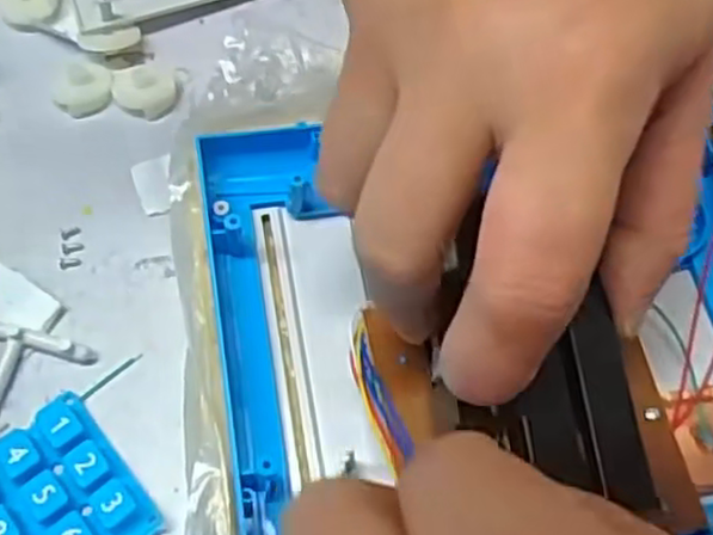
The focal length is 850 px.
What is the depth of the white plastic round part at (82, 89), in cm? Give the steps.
Opposite edges: (53, 91), (111, 91)
Physical size ≈ 2.1 cm
Size in the image = 111 - 53 = 58 px
Distance from the camera = focal length * physical size / size in the image = 850 * 2.1 / 58 = 30.8 cm
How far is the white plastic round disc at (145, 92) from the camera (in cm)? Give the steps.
Opposite edges: (110, 89), (180, 89)
Physical size ≈ 2.6 cm
Size in the image = 180 - 110 = 70 px
Distance from the camera = focal length * physical size / size in the image = 850 * 2.6 / 70 = 31.6 cm
